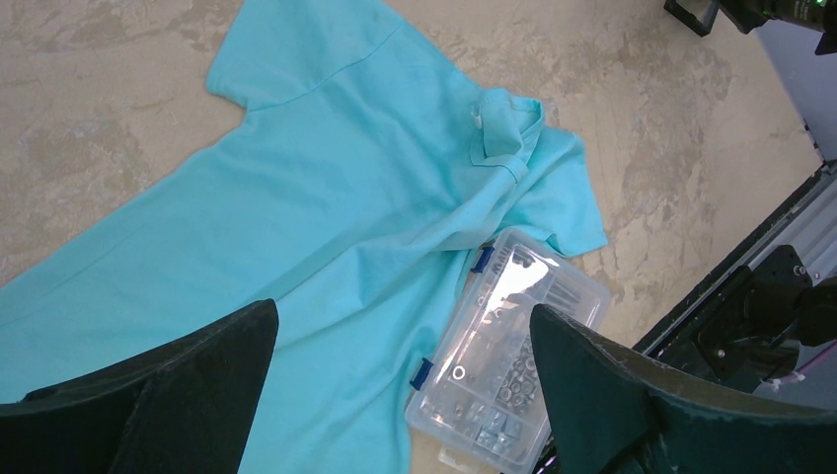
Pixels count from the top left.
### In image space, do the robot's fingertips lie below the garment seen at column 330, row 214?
Yes.

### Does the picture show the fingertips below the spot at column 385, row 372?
No.

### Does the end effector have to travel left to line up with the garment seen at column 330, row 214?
yes

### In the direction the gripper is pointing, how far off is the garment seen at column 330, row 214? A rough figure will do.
The gripper's remaining advance to be level with the garment seen at column 330, row 214 is 0.20 m.

